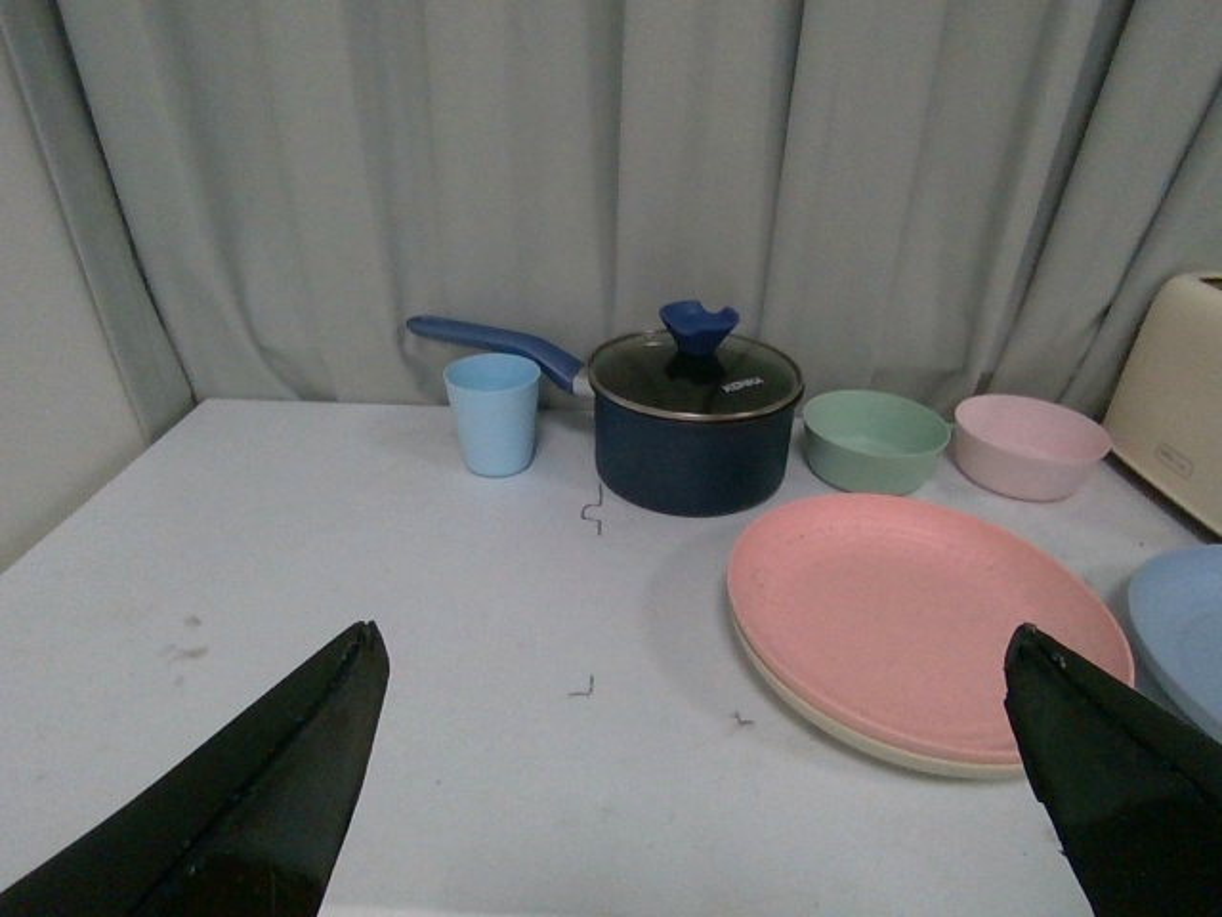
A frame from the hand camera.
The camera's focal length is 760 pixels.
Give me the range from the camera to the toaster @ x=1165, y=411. 60.5 cm.
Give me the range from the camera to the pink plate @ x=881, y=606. 48.2 cm.
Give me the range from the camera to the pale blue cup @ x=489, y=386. 63.4 cm.
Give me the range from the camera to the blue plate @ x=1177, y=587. 49.7 cm.
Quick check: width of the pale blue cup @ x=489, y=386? 6.2 cm.
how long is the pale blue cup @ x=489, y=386 10.2 cm.
